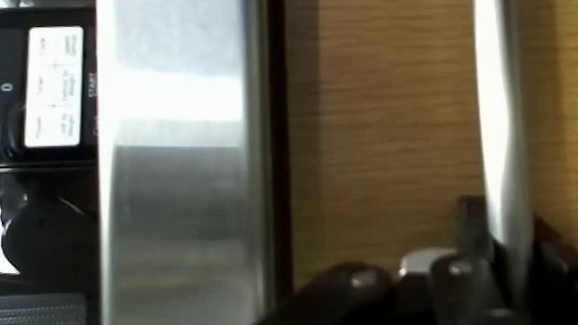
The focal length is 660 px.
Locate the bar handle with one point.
[493, 57]
